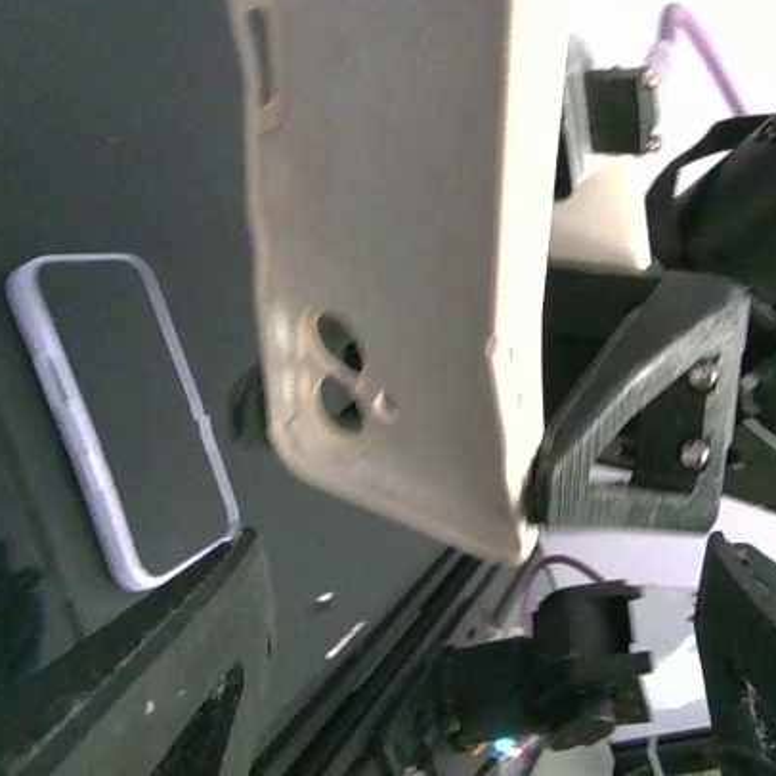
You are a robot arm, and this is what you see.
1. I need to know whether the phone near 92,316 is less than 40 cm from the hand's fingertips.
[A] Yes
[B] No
A
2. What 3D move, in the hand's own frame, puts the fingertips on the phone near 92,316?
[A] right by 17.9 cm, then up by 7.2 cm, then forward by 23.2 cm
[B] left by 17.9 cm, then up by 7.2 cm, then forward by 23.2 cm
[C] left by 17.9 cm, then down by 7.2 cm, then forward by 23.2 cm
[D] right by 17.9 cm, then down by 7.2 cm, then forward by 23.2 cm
C
